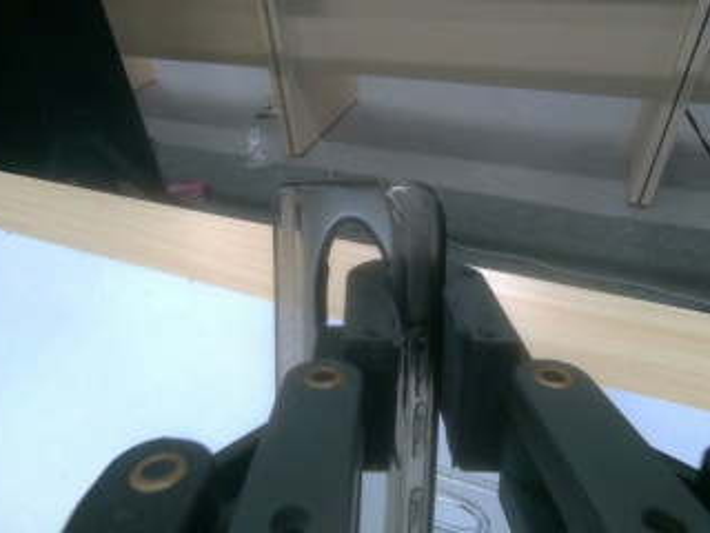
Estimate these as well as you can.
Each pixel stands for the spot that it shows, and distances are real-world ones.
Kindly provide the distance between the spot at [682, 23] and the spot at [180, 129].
~177.4 cm.
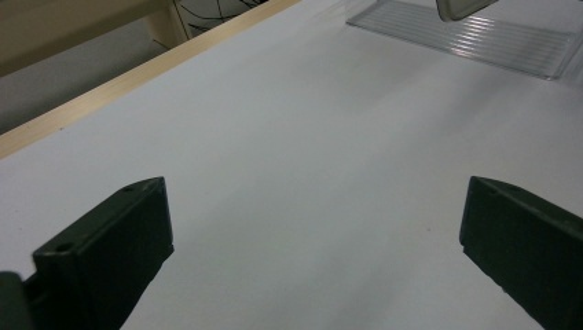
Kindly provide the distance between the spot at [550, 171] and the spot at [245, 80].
~30.8 cm.
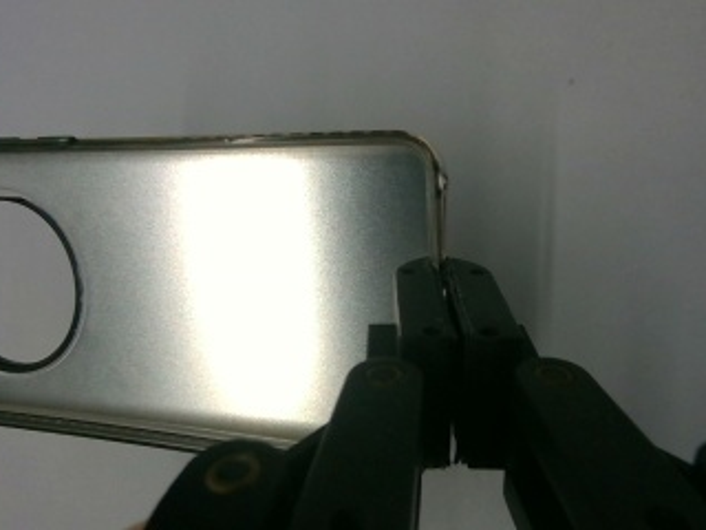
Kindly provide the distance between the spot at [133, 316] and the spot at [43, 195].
~3.8 cm.
